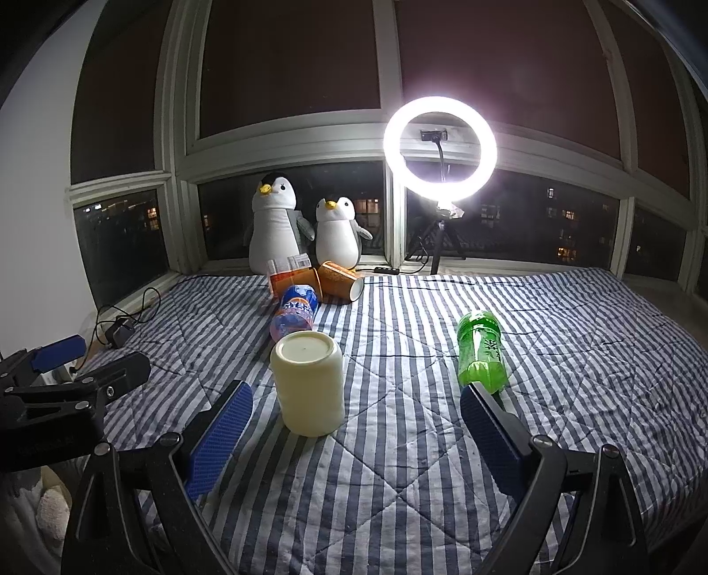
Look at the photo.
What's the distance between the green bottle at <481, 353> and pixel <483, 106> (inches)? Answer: Around 27.8 inches, point to point.
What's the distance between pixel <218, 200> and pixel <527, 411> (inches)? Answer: Around 39.0 inches, point to point.
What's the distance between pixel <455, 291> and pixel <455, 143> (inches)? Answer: Around 15.4 inches, point to point.
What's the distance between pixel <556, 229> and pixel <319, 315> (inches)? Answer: Around 31.7 inches, point to point.
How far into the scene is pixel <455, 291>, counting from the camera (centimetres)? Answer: Somewhere near 59.1 centimetres.
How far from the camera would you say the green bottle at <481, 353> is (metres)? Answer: Close to 0.299 metres.
